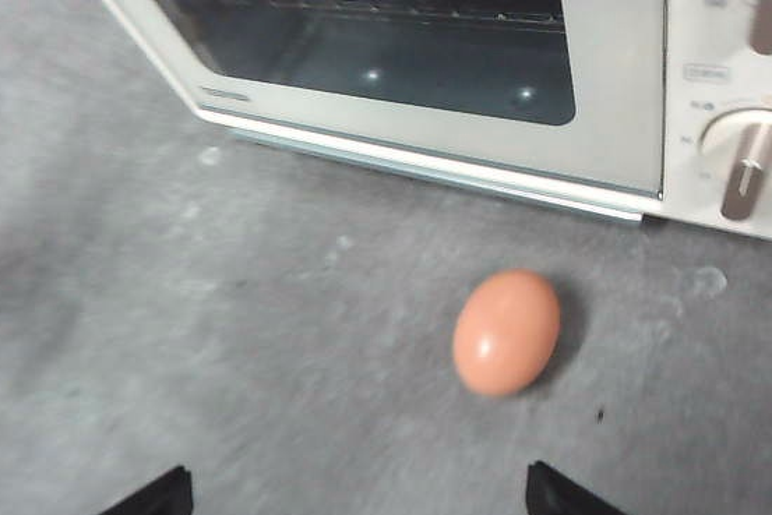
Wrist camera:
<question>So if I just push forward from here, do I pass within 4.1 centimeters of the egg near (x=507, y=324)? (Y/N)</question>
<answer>N</answer>
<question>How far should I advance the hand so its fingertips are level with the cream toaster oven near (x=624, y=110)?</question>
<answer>14.2 centimeters</answer>
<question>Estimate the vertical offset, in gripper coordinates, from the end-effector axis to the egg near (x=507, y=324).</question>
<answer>Down: 2.1 centimeters</answer>
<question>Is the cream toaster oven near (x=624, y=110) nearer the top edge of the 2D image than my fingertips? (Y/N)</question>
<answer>Y</answer>
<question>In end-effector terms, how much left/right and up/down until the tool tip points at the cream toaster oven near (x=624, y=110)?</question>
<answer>Right: 9.7 centimeters, up: 6.4 centimeters</answer>
